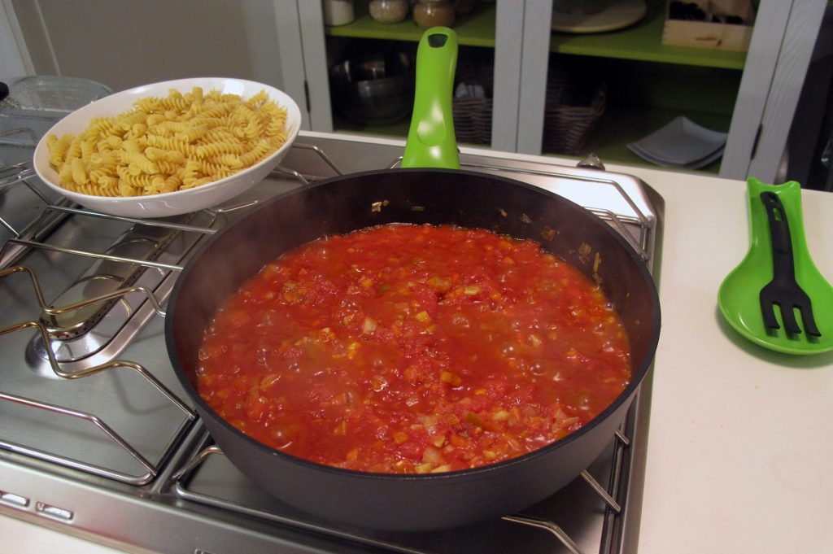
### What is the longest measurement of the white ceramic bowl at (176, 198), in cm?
~20.4 cm

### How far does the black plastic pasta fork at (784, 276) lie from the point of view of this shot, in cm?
~70.6 cm

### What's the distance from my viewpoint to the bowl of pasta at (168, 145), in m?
~0.742 m

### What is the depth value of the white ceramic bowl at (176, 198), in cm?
~71.2 cm

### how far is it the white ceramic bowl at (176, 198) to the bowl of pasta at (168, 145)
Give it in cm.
~5.4 cm

